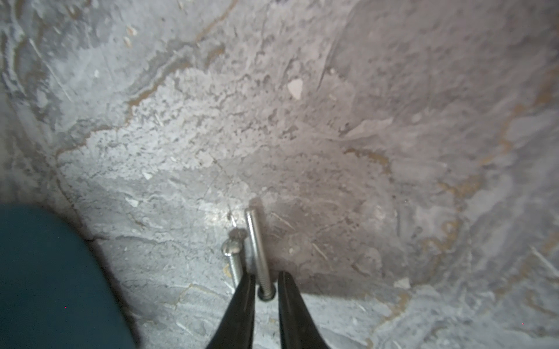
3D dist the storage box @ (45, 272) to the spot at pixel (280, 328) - 11.6 centimetres
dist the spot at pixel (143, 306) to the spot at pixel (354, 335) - 13.1 centimetres
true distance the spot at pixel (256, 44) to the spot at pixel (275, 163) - 4.0 centimetres
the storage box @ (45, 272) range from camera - 9.4 centimetres
